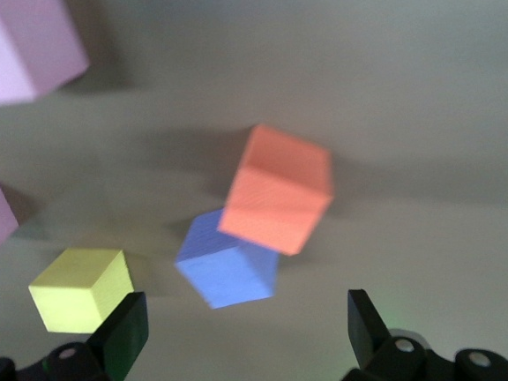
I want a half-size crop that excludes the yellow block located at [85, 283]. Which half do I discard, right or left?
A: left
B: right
A
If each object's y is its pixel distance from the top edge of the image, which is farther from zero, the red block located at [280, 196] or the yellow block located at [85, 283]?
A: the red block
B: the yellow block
B
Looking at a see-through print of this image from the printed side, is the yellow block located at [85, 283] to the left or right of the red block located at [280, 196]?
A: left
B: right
A
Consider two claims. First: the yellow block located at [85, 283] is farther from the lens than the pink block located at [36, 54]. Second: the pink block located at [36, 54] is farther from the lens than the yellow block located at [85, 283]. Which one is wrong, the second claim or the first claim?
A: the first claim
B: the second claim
B
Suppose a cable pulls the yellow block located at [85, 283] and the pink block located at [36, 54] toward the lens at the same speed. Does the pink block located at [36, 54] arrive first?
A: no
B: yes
B
